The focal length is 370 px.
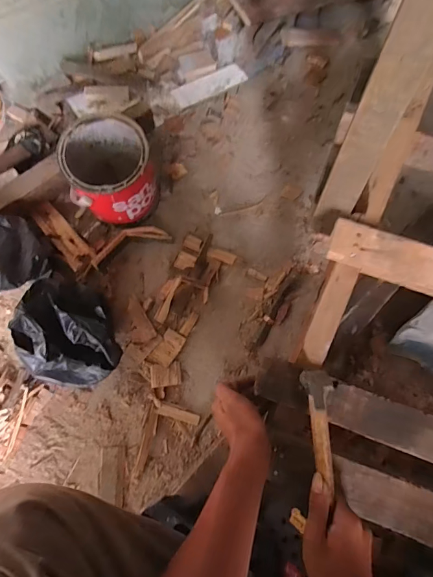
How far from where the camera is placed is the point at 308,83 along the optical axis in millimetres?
865

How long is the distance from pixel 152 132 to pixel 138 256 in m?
0.29

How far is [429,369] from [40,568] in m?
0.62

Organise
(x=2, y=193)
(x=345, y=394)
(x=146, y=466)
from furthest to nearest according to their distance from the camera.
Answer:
(x=2, y=193) > (x=146, y=466) > (x=345, y=394)

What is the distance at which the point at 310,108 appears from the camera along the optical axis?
2.773 ft

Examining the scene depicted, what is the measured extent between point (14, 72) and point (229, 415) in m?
0.87

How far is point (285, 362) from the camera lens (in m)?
0.50

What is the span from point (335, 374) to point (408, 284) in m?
0.20

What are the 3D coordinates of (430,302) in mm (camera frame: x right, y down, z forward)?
(366, 24, 630)

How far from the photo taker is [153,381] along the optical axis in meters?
0.64

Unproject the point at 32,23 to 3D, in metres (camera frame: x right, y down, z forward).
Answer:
(-0.401, -0.578, 0.801)

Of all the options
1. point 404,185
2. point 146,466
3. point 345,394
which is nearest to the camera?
point 345,394

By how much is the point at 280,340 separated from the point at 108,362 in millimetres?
304

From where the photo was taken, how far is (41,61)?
82.9 centimetres

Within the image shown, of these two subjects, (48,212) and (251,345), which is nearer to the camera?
(251,345)

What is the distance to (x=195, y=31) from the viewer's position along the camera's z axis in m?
0.90

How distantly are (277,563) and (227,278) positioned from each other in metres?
0.45

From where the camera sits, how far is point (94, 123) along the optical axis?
0.65 meters

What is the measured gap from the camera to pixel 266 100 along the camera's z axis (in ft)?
2.79

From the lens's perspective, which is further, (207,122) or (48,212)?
(207,122)

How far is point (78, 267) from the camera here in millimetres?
684

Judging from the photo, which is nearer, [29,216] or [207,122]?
[29,216]

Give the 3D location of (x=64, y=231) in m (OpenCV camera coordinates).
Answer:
(-0.292, -0.110, 0.706)
